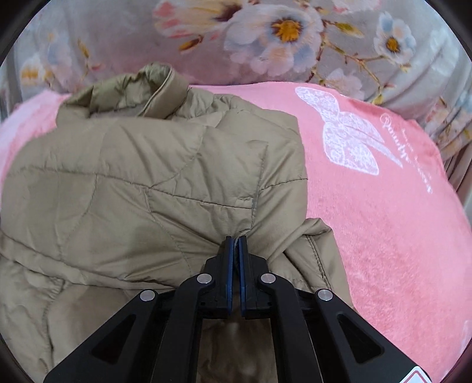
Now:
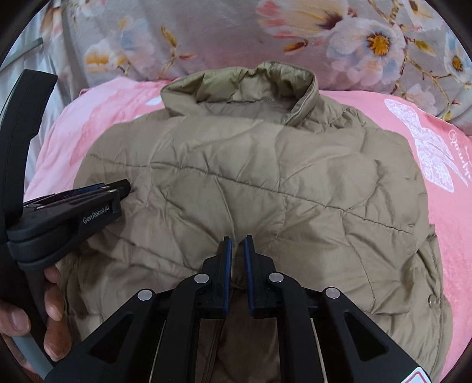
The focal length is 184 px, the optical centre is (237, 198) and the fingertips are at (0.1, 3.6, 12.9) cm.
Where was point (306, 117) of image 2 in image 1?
[174, 114]
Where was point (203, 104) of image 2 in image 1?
[94, 115]
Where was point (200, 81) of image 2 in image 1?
[91, 93]
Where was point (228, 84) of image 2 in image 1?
[114, 92]
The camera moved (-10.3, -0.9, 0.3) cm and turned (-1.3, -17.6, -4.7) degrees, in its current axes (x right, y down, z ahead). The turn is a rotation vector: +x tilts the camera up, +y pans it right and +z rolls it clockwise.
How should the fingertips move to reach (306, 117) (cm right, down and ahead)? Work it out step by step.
Same point in image 1: (174, 114)
Lens distortion: too large to triangulate
Estimated depth: about 21.8 cm
Right of the camera: about 9.2 cm
Down from the camera: about -10.8 cm
Offset = (right, down, depth) - fingertips = (9.2, -10.8, 21.8) - (0.1, 3.6, 12.9) = (9.1, -14.4, 8.9) cm
Is that point where the fingertips would close? no
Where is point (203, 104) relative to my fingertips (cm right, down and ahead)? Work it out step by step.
Same point in image 1: (94, 115)
Lens distortion: too large to triangulate
Estimated depth: about 28.2 cm
Right of the camera: about -5.8 cm
Down from the camera: about -16.0 cm
Offset = (right, down, depth) - fingertips = (-5.8, -16.0, 28.2) - (0.1, 3.6, 12.9) = (-5.9, -19.6, 15.3) cm
Is that point where the fingertips would close? no
